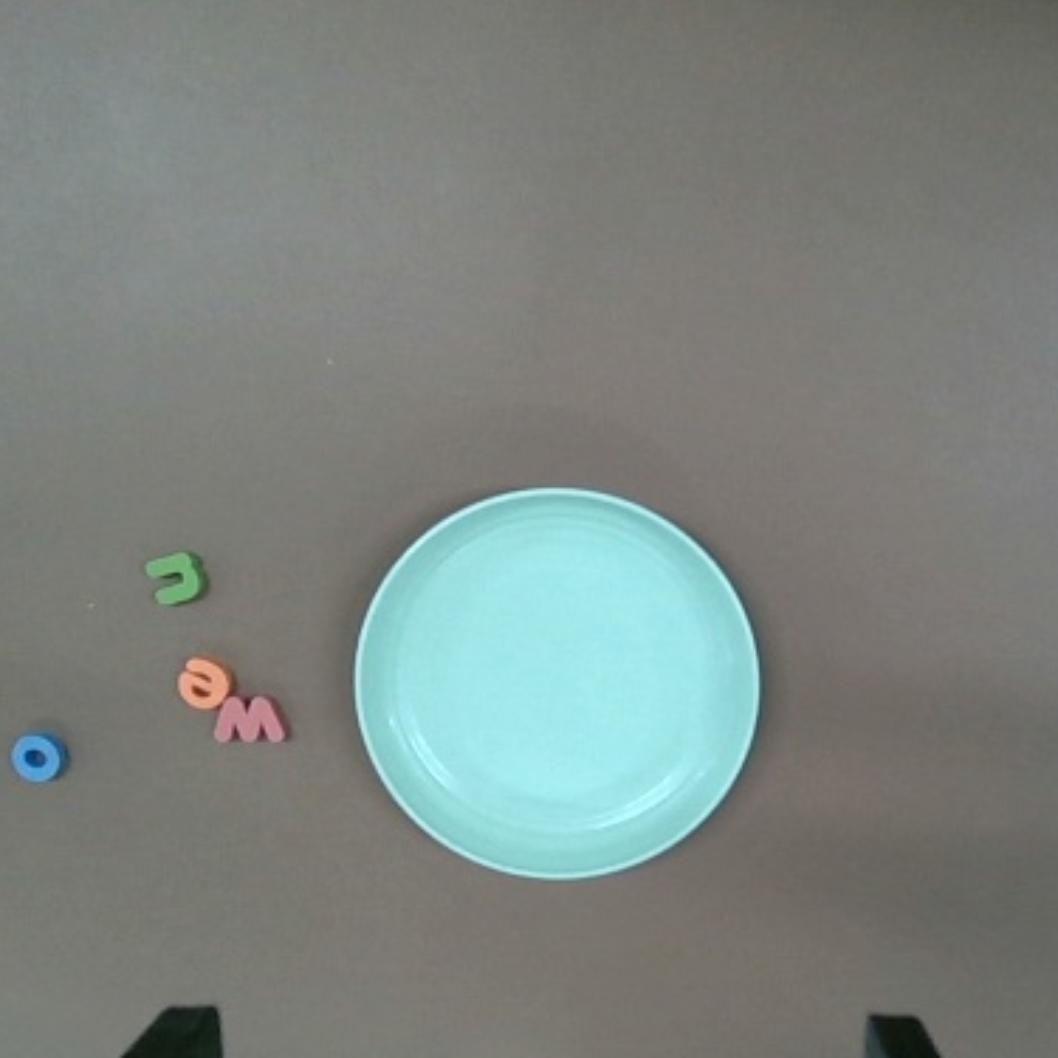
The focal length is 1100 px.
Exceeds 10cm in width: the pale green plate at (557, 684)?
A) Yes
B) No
A) Yes
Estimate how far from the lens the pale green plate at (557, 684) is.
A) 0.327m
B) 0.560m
B) 0.560m
